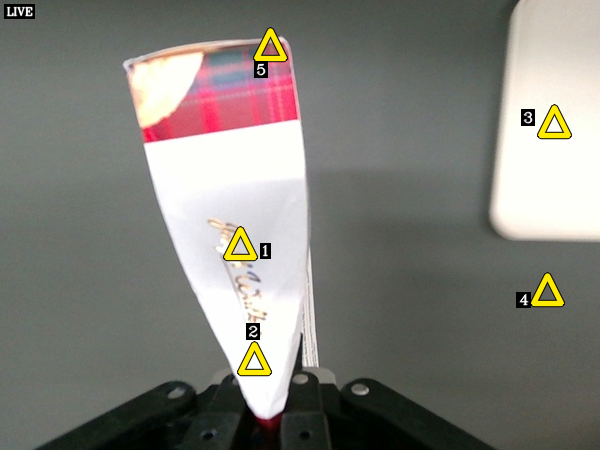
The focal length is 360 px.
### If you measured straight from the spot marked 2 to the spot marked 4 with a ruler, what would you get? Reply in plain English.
The distance is about 0.457 m.

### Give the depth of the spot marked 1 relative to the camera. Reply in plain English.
Its depth is about 0.091 m.

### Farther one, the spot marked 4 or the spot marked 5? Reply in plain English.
the spot marked 4

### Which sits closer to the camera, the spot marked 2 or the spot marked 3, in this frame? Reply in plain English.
The spot marked 2.

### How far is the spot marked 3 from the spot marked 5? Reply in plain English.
~0.425 m

